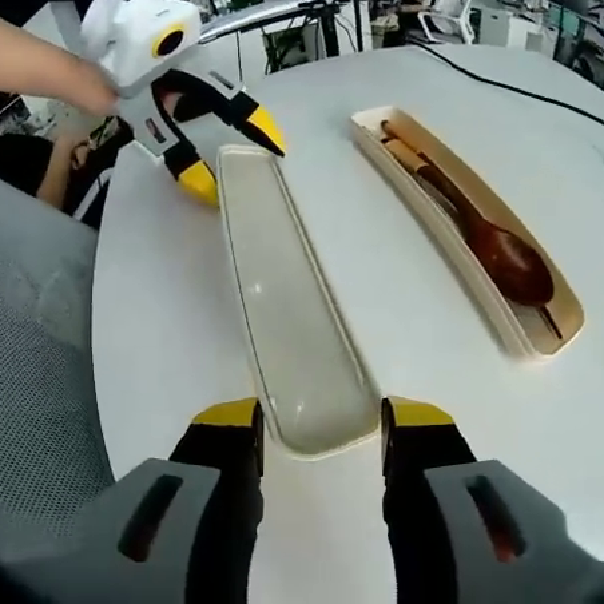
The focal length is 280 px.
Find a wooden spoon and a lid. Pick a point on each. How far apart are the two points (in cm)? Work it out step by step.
Wooden spoon: pixel (496, 246), depth ≈ 14.3 cm
Lid: pixel (289, 297), depth ≈ 16.1 cm
Difference across the image ≈ 12.6 cm
Depth difference = 16.1 - 14.3 = 1.8 cm
Distance = sqrt(difference across the image^2 + depth difference^2) = sqrt(12.6^2 + 1.8^2) = 12.7 cm
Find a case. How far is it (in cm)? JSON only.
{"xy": [463, 217], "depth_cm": 16.9}
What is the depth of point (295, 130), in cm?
27.0
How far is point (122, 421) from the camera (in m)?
0.14
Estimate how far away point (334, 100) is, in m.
0.30
